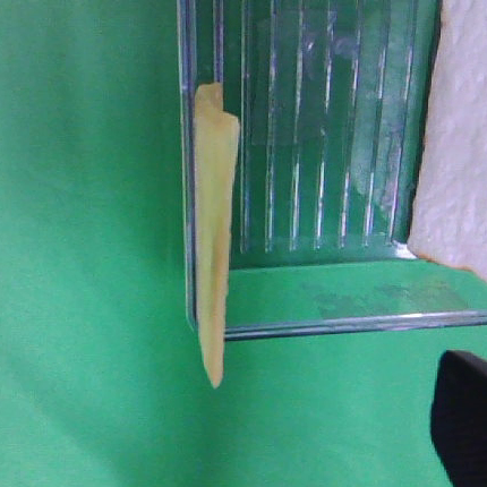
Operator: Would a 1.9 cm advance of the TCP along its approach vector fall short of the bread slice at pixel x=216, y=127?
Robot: yes
